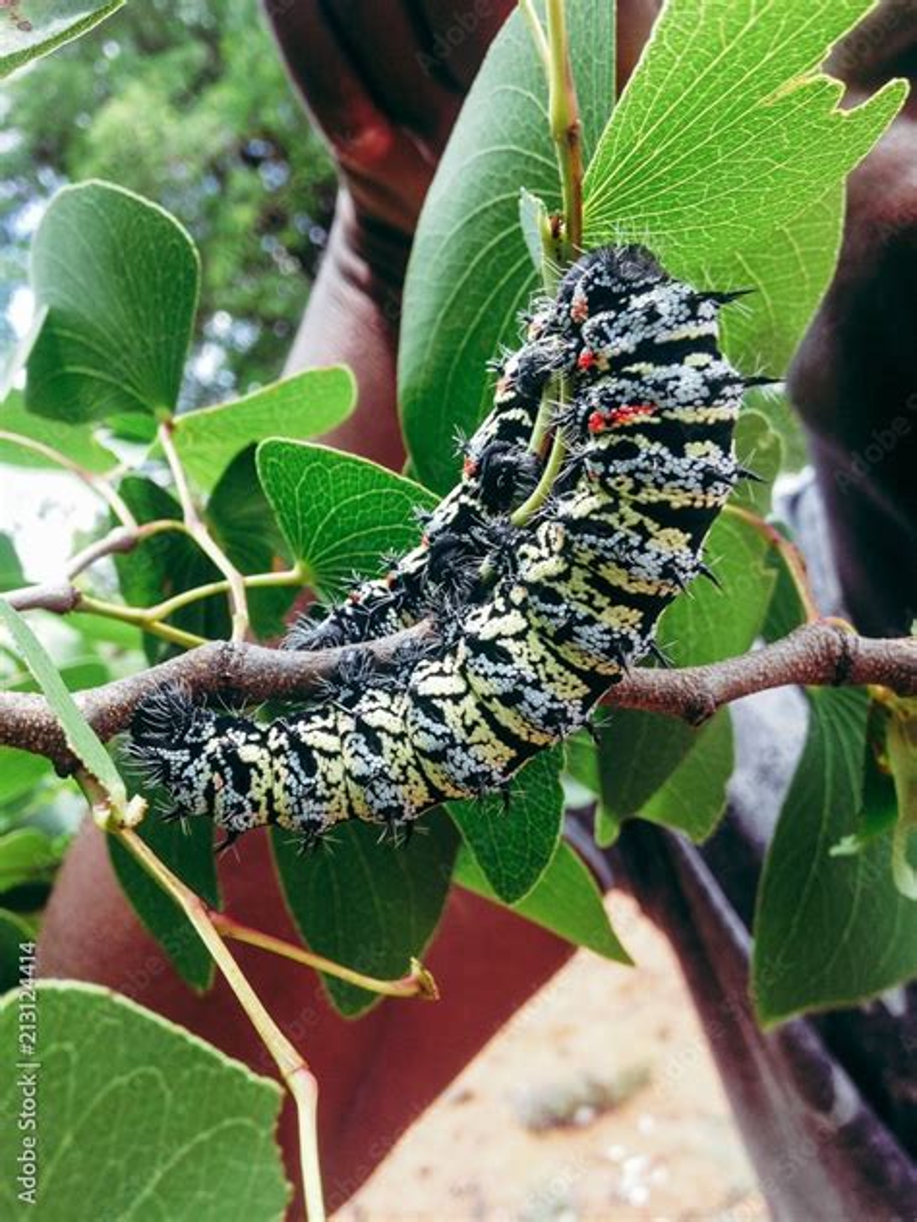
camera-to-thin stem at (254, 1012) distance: 12.9 centimetres
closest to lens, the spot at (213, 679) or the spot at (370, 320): the spot at (213, 679)
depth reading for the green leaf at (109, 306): 21.1 centimetres
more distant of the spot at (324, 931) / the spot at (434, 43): the spot at (434, 43)
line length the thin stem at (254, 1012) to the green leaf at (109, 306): 11.1 centimetres
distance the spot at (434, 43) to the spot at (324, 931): 12.2 centimetres
